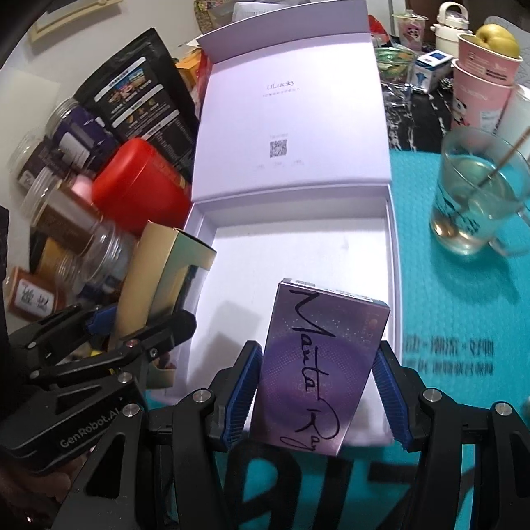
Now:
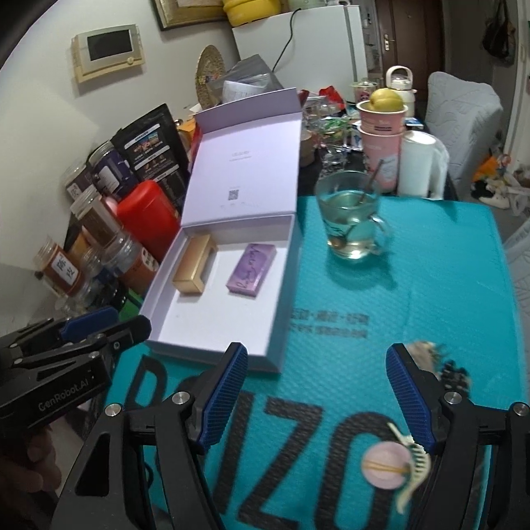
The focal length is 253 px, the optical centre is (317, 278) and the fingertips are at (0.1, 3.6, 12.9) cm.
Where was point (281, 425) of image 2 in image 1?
[387, 493]
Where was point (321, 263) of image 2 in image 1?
[426, 260]
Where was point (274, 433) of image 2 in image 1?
[378, 503]
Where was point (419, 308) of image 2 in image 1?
out of view
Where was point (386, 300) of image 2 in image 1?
[510, 318]
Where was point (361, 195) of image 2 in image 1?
[490, 168]
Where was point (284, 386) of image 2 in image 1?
[395, 448]
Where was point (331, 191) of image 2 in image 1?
[453, 154]
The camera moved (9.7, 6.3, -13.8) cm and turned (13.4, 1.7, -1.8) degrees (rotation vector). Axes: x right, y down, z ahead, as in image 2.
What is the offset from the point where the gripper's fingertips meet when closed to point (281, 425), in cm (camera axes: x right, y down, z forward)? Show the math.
In image 1: (387, 493)
Lens distortion: too large to triangulate
Depth ≈ 25.4 cm
Right of the camera ≈ -4.2 cm
Down from the camera ≈ 16.9 cm
Offset = (right, down, depth) - fingertips = (-4.2, 16.9, 25.4) - (0.1, 3.6, 12.9) = (-4.3, 13.3, 12.5) cm
Between the fingers? no
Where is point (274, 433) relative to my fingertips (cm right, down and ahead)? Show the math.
In image 1: (378, 503)
Lens distortion: too large to triangulate
Depth ≈ 24.9 cm
Right of the camera ≈ -4.9 cm
Down from the camera ≈ 17.7 cm
Offset = (right, down, depth) - fingertips = (-4.9, 17.7, 24.9) - (0.1, 3.6, 12.9) = (-5.0, 14.1, 12.0) cm
Between the fingers? no
